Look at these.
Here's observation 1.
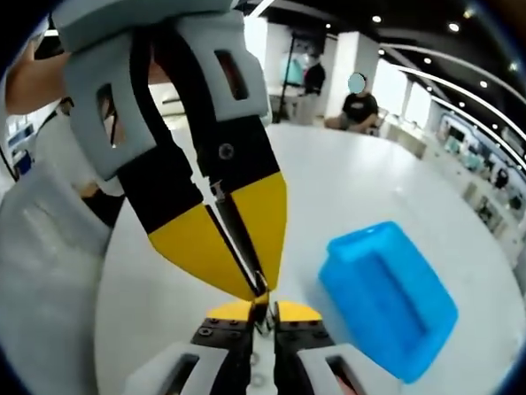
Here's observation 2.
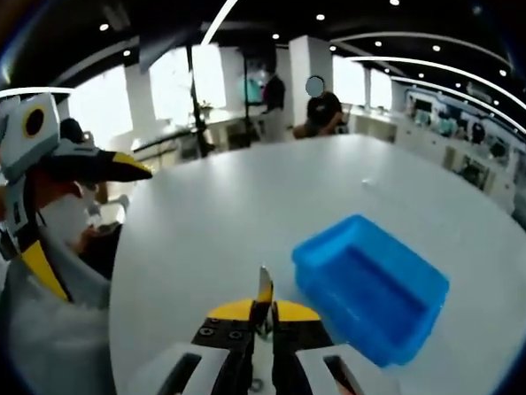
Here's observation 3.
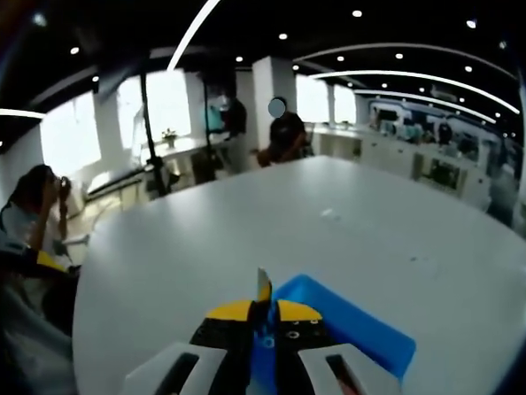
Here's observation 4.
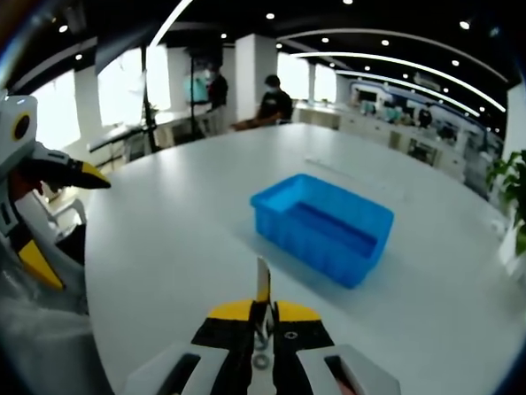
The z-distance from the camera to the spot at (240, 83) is 135.2 inches.
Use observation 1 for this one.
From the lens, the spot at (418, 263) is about 6.4 inches away.
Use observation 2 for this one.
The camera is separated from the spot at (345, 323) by 5.6 inches.
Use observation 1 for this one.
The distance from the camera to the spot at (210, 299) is 6.4 inches.
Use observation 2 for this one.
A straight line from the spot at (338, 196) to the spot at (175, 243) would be 13.3 inches long.
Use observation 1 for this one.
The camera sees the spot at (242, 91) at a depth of 2.5 inches.
